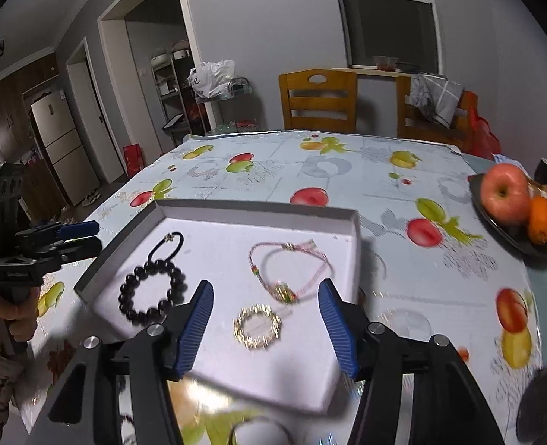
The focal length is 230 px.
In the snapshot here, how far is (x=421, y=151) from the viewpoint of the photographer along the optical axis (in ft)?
1.356

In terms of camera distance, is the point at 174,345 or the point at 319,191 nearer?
the point at 174,345

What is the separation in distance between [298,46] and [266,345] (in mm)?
1335

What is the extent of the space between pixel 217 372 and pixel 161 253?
0.182m

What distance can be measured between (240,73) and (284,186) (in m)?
1.209

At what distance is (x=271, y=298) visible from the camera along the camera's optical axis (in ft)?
0.679

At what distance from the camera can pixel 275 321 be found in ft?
0.606

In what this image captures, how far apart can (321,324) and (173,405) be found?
146mm

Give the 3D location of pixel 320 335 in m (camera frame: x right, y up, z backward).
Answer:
(0.040, -0.093, -0.171)

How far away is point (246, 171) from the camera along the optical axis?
0.431 meters

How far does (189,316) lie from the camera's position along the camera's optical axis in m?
0.083

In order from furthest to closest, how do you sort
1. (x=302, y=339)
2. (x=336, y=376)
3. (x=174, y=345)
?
1. (x=302, y=339)
2. (x=336, y=376)
3. (x=174, y=345)

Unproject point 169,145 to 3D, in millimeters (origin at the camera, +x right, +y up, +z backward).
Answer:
(-1262, 953, -2488)

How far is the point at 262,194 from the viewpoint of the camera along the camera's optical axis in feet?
1.172

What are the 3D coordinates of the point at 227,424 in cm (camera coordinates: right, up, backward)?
(-3.3, -15.1, -11.9)

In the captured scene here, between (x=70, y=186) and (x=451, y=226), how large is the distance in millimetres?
3792

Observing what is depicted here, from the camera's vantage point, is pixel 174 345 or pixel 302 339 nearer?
pixel 174 345

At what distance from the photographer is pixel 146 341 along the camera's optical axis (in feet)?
0.210

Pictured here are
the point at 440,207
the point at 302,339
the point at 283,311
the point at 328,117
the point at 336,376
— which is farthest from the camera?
the point at 328,117

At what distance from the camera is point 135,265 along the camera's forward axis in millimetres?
266

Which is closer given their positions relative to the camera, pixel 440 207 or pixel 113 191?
pixel 440 207

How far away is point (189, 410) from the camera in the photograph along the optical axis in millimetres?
127

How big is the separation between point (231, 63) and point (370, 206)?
1175mm
